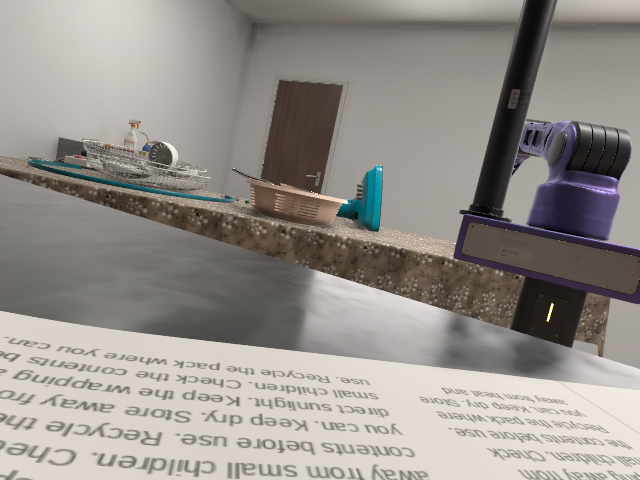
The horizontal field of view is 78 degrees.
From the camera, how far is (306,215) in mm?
1217

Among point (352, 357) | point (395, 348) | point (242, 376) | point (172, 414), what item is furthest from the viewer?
point (395, 348)

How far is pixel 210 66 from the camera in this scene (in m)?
4.157

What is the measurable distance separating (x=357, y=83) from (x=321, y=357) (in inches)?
166.80

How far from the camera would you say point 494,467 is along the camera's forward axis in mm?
89

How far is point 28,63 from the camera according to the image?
8.907ft

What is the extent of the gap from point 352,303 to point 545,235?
540 millimetres

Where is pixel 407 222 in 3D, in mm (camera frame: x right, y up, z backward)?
(841, 168, -3827)

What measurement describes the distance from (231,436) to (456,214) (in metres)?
3.781

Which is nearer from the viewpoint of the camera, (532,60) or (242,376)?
(242,376)

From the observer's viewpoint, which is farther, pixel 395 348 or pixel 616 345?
pixel 616 345

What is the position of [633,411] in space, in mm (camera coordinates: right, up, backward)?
(109, -60, -139)

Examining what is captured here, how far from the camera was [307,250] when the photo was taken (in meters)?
1.099

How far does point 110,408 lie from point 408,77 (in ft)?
13.591

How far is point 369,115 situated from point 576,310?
357.1 centimetres

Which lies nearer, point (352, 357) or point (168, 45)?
point (352, 357)

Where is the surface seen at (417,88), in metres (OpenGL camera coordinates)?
(0.923, 1.434, -3.768)

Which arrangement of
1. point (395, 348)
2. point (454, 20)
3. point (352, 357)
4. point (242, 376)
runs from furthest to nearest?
point (454, 20) > point (395, 348) > point (352, 357) > point (242, 376)

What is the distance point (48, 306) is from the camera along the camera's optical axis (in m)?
0.126

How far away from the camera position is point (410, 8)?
3.488 m

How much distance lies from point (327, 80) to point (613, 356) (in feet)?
11.691

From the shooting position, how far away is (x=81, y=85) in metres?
3.056

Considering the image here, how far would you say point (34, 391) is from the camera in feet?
0.260
